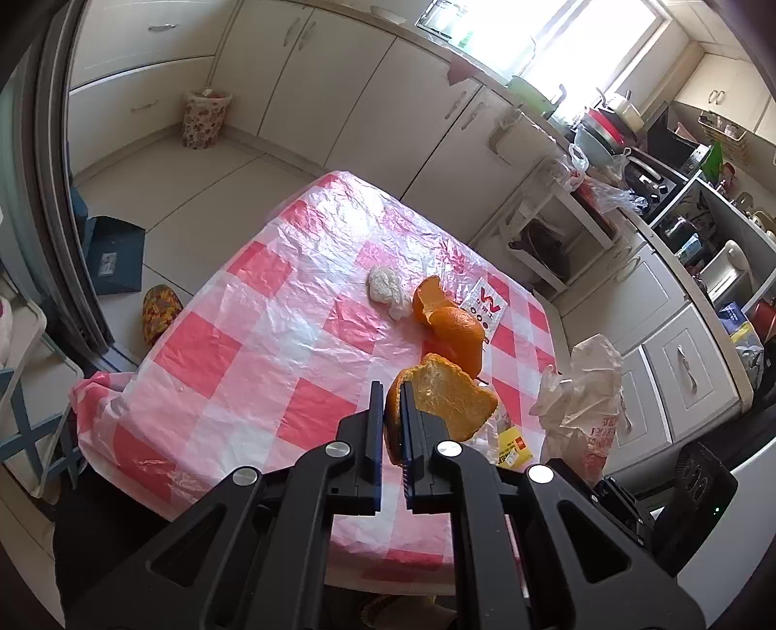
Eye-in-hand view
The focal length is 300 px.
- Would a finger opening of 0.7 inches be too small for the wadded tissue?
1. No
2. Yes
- 2.
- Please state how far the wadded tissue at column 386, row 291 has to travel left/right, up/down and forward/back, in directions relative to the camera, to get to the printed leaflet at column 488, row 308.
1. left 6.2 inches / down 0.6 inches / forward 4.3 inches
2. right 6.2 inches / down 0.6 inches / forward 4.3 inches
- 2.
